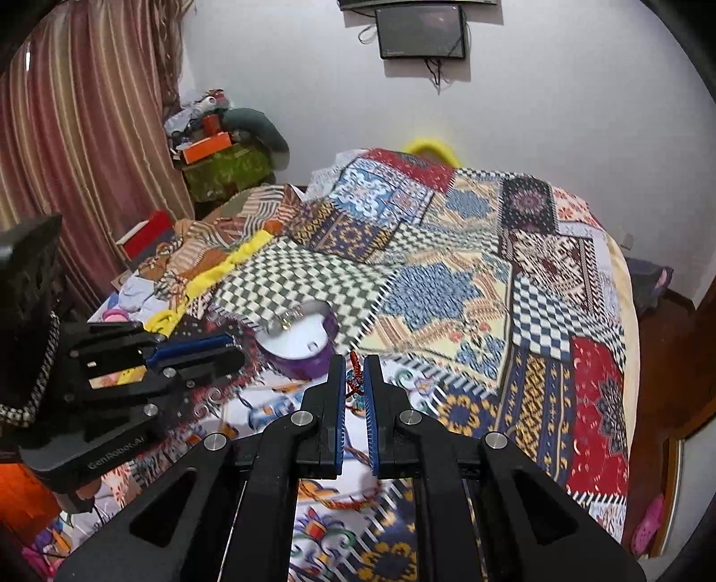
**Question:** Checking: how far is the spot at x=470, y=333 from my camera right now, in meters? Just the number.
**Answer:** 0.272

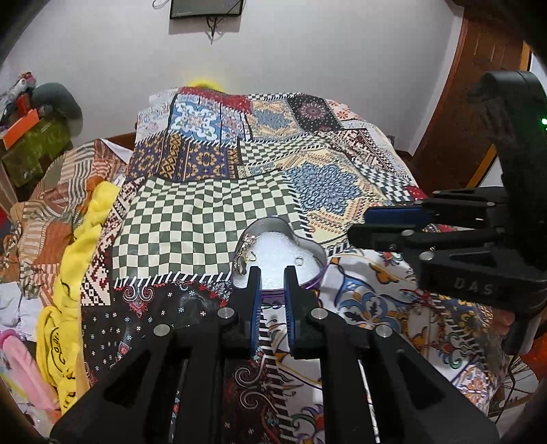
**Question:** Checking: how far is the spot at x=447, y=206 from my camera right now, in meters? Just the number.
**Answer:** 0.118

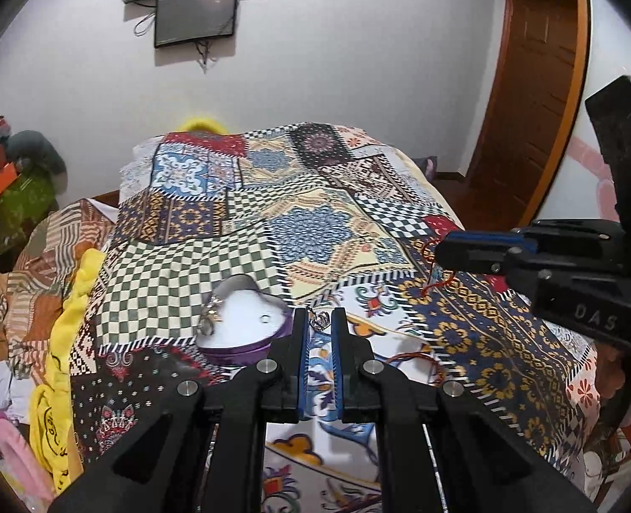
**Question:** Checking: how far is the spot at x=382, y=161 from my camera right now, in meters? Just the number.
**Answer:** 0.665

